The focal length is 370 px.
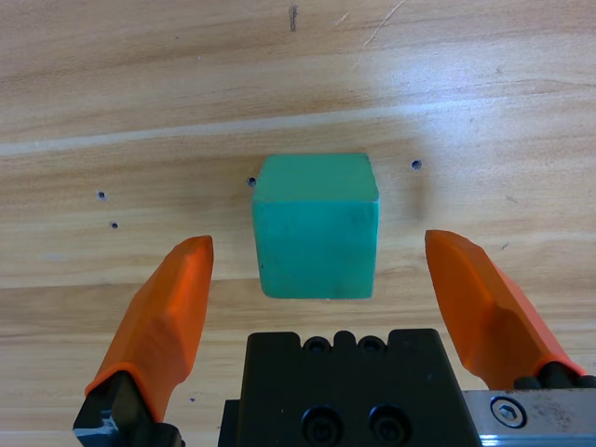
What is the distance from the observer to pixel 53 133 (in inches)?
5.89

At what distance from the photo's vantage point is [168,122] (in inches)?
5.67

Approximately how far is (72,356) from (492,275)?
0.24 meters

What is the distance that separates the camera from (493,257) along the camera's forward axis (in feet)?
0.55

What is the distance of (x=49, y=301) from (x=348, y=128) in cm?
18.7

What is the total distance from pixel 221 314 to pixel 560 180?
169mm

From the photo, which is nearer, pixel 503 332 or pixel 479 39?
pixel 503 332

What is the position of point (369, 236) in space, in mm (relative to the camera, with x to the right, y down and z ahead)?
(23, 3, 116)

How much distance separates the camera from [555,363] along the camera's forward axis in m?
0.08

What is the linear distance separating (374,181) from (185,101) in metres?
0.08

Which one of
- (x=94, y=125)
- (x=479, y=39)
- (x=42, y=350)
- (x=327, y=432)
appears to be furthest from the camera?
(x=42, y=350)

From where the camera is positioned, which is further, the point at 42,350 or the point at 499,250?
the point at 42,350

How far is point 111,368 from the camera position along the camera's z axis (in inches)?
3.13

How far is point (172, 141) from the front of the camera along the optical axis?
0.15 meters

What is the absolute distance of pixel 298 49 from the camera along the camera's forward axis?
5.01 inches

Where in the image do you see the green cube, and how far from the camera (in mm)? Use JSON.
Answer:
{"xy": [317, 224], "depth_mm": 115}

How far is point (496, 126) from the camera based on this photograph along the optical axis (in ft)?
0.45

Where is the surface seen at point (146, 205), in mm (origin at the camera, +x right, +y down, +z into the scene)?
(-68, -9, 165)
